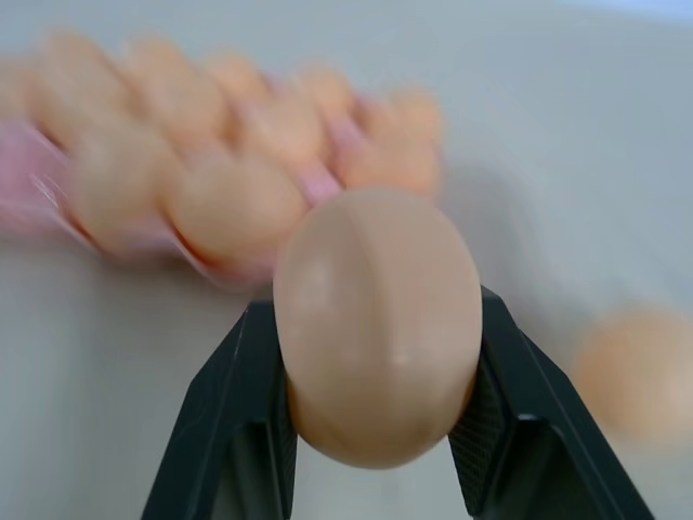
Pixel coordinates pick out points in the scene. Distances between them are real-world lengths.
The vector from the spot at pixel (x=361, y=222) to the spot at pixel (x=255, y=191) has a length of 0.079 m.
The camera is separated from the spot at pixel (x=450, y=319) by 0.062 m.
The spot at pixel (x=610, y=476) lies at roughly 0.055 m from the camera.
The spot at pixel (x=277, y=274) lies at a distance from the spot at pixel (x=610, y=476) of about 0.055 m.
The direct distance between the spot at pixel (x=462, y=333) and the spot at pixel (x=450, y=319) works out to 0.003 m.
